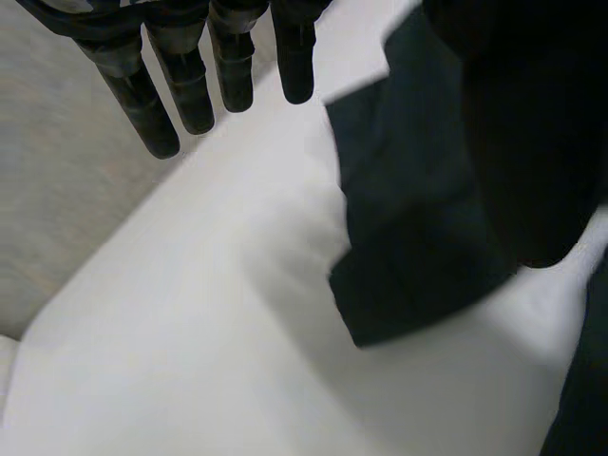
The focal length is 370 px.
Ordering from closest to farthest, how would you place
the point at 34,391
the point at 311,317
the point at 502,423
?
the point at 502,423 < the point at 311,317 < the point at 34,391

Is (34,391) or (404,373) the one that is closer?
(404,373)

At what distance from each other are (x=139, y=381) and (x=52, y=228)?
29.4 cm

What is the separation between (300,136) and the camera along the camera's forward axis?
43.9 cm

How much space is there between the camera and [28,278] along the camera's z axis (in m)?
0.529

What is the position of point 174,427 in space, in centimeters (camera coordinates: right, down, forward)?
(-11.0, 16.6, 31.3)

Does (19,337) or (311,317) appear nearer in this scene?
(311,317)

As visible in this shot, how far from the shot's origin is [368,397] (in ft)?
0.845

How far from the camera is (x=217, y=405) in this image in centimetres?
30.7

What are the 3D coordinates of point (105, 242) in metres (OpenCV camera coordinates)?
(-0.298, 0.017, 0.555)

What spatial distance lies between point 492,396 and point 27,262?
23.20 inches

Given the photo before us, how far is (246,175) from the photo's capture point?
0.457 meters

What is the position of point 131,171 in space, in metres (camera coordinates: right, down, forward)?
(-0.253, -0.087, 0.543)

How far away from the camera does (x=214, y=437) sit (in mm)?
293

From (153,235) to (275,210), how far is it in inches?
7.70

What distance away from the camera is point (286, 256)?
0.356m

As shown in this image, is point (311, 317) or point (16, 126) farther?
point (16, 126)

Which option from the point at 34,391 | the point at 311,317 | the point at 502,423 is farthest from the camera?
the point at 34,391

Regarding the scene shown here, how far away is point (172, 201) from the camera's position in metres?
0.512

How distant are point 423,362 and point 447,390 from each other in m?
0.023

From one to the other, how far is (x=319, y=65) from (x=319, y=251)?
0.290 m

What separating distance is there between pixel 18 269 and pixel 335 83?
50.3 cm

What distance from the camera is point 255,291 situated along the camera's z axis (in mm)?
354
